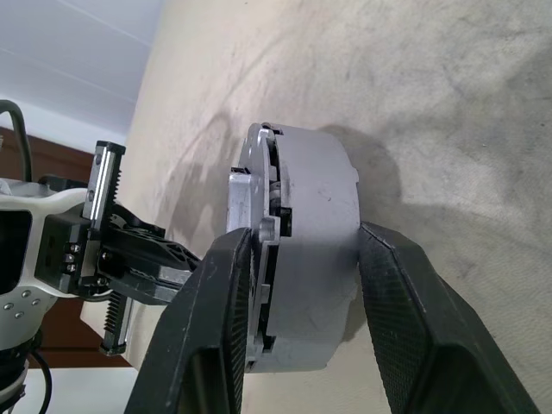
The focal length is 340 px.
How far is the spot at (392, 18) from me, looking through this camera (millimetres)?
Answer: 143
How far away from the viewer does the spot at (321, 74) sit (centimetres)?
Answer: 17.7
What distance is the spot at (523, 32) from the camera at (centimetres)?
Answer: 9.9
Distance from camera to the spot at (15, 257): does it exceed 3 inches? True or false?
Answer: true
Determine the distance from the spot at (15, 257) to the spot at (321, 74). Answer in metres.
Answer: 0.176
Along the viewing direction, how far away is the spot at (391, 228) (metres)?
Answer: 0.120
